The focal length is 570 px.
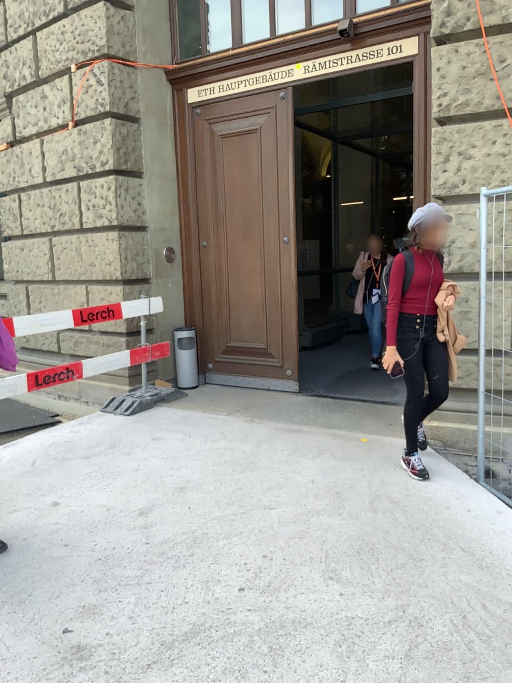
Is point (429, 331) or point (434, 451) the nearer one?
point (429, 331)

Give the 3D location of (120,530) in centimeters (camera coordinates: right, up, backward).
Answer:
(-72, -100, -300)

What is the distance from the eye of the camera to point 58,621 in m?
2.30

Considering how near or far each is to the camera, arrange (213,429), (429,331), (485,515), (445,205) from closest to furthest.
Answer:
(485,515)
(429,331)
(445,205)
(213,429)

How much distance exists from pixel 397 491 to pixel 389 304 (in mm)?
1100

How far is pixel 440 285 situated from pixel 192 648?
2414mm

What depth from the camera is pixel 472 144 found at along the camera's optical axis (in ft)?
12.1

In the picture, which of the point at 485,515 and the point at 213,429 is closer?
the point at 485,515

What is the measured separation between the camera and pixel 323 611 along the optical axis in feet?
7.54

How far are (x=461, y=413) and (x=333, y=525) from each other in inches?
60.4

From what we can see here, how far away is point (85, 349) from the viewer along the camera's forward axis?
16.4ft

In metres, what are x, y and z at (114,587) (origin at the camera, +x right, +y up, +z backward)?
(-0.63, -1.09, -2.52)

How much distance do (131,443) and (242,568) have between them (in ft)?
6.18

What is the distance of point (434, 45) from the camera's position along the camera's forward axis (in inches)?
146

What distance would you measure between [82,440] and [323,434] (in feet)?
5.96

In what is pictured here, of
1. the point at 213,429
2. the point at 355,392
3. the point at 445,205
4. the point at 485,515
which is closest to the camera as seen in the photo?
the point at 485,515

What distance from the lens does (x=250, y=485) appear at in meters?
3.48

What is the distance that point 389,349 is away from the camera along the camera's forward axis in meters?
3.41

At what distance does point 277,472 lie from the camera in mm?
3660

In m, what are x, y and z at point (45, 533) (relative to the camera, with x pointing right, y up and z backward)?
(-1.12, -1.02, -3.02)

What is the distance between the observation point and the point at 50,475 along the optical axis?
12.3ft

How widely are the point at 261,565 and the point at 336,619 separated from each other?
49cm
